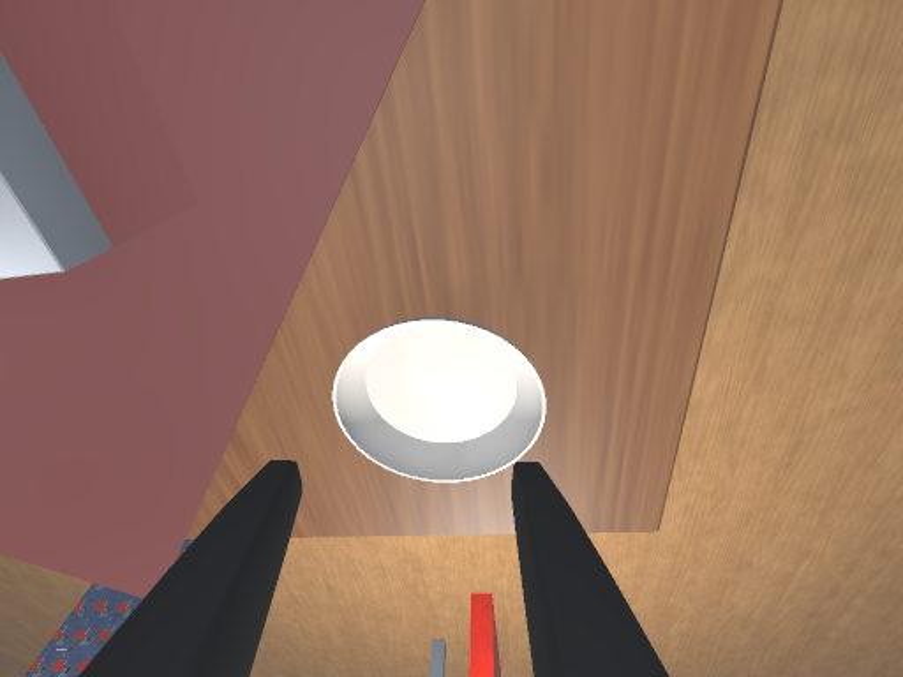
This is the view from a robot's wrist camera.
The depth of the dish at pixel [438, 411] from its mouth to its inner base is 12 mm.
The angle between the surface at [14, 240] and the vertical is 90°.
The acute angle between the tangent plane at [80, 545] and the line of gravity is 90°.
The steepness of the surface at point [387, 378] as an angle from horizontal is 0°.
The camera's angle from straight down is 33°.
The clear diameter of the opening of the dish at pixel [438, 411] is 67 mm.
